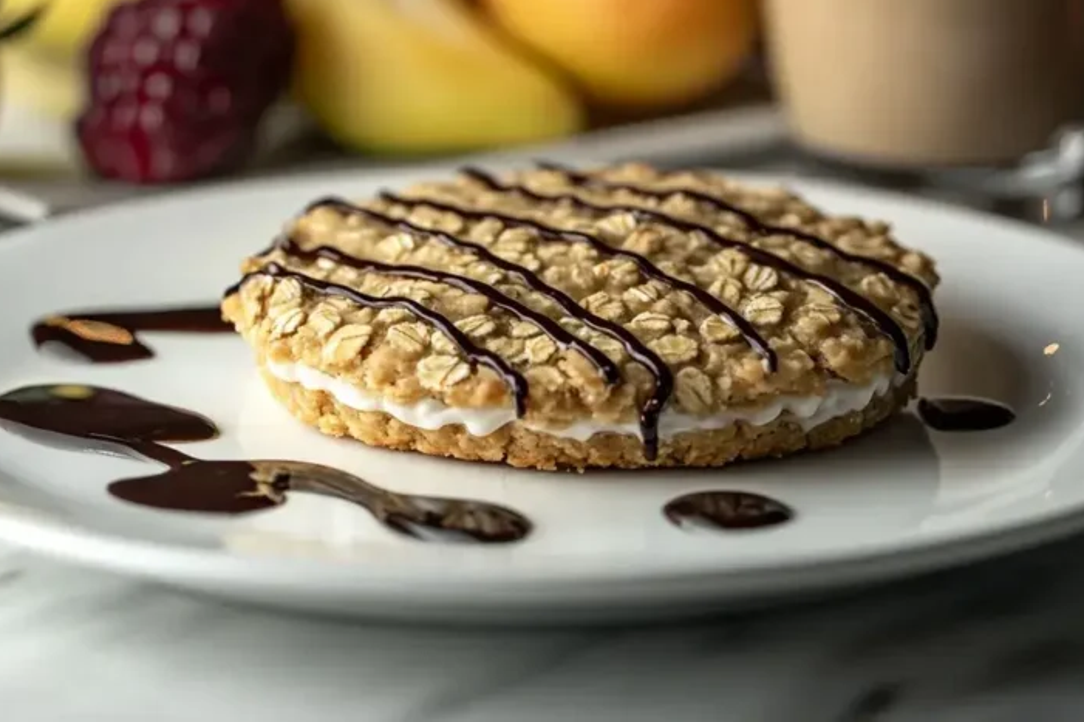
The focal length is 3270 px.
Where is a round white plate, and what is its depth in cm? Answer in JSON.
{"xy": [588, 538], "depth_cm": 39.5}
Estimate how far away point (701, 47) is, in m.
0.623
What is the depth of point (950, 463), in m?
0.420
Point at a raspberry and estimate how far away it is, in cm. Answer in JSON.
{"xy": [183, 78], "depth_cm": 57.2}
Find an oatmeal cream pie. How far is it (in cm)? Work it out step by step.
Pixel: (591, 317)
Edges: (223, 311), (933, 323)
Size in pixels = sqrt((933 - 223)^2 + (323 - 311)^2) = 710 px
Physical size ≈ 9.3 cm
Distance = focal length * physical size / size in pixels = 3270 * 9.3 / 710 = 42.8 cm
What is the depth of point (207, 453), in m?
0.424
